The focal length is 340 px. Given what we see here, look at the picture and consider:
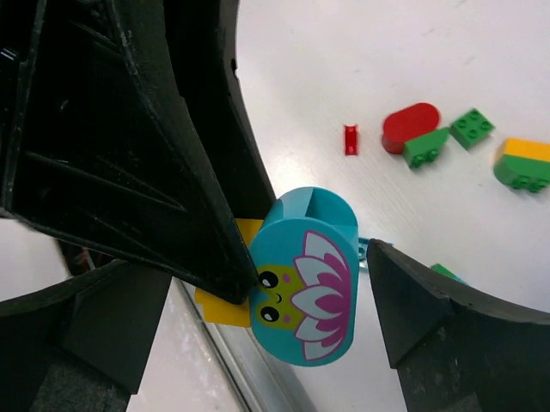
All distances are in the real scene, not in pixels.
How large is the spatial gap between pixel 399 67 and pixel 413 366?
1.342 feet

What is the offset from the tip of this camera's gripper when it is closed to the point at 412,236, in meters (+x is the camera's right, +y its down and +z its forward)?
(0.146, 0.016, 0.215)

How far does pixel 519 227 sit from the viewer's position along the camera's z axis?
0.343 meters

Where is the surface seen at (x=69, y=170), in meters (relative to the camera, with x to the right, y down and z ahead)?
(-0.065, -0.010, 0.102)

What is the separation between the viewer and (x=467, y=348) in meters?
0.069

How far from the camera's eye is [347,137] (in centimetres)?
39.9

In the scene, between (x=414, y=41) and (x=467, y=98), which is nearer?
(x=467, y=98)

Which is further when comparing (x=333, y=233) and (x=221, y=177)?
(x=221, y=177)

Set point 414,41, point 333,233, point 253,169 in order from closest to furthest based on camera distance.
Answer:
point 333,233 → point 253,169 → point 414,41

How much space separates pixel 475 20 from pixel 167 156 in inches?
18.77

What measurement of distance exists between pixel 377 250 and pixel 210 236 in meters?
0.066

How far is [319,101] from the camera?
43.6 cm

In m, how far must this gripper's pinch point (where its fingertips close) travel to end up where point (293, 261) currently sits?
0.038

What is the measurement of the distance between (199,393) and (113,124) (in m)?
0.350

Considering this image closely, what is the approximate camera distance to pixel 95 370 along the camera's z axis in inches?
3.50

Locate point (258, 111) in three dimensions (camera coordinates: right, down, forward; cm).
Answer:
(-3.3, -12.4, 45.1)

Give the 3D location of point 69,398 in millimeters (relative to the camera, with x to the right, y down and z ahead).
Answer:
(-51, 47, 80)

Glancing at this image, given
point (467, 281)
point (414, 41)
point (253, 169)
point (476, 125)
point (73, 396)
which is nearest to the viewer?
point (73, 396)

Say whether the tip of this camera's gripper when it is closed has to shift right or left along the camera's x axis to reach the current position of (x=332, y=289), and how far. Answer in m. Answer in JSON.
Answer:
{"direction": "right", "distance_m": 0.023}

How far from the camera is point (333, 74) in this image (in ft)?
1.451

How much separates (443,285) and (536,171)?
1.031 feet

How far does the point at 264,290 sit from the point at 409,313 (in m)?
0.048

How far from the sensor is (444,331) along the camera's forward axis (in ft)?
0.257

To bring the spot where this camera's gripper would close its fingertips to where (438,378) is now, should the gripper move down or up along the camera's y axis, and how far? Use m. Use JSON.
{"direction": "down", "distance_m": 0.024}

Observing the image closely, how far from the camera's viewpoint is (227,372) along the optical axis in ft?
1.206

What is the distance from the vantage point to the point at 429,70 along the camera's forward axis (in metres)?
0.414

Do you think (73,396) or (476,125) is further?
(476,125)
